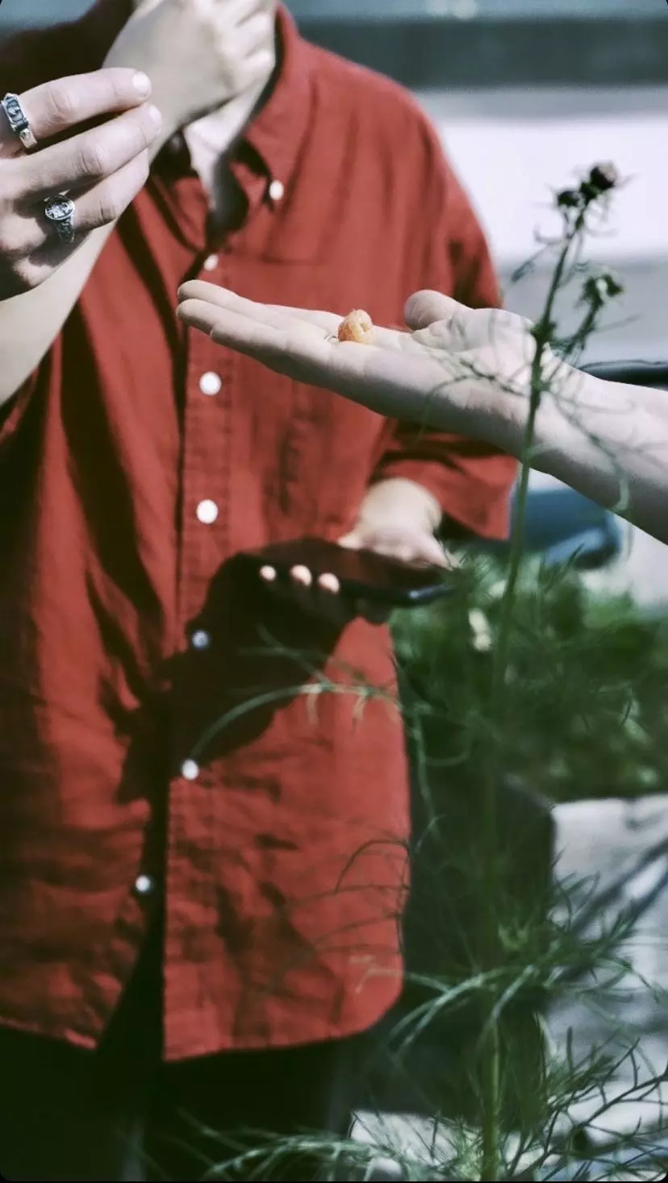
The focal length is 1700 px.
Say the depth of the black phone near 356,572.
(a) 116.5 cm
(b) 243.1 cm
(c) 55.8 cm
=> a
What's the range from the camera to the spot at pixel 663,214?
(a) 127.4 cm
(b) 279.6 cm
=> a
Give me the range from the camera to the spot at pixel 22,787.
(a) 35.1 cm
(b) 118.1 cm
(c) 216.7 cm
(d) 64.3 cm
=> b
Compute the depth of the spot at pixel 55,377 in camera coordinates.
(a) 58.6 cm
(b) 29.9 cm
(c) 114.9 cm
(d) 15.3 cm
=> c
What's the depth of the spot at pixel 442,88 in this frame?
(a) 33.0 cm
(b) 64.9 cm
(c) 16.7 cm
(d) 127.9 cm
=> d
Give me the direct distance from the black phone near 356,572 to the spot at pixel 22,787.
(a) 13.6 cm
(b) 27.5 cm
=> b
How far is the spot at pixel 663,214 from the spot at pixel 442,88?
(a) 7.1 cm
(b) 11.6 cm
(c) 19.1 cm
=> c
